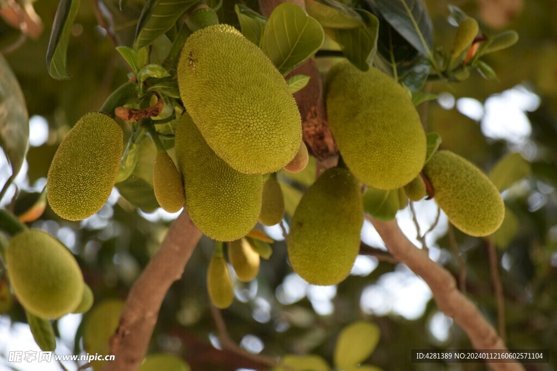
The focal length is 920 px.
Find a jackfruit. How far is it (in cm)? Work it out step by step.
Location: (239, 100)
Edges: (196, 31), (281, 168)
Size in pixels = √((281 - 196)² + (168 - 31)²) = 161 px
Actual size ≈ 20.0 cm
Distance from the camera = focal length × actual size / size in pixels = 920 × 20.0 / 161 = 114.3 cm
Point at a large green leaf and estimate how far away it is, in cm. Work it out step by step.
Location: (251, 23)
Edges: (239, 4), (260, 45)
Size in pixels = √((260 - 239)² + (45 - 4)²) = 46 px
Actual size ≈ 7.1 cm
Distance from the camera = focal length × actual size / size in pixels = 920 × 7.1 / 46 = 142.0 cm
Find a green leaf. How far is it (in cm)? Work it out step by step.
Location: (359, 41)
Edges: (354, 65), (365, 10)
Size in pixels = √((365 - 354)² + (65 - 10)²) = 56 px
Actual size ≈ 9.1 cm
Distance from the camera = focal length × actual size / size in pixels = 920 × 9.1 / 56 = 149.5 cm
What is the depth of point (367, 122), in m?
1.41
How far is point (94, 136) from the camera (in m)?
1.23
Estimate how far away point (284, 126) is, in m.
1.13
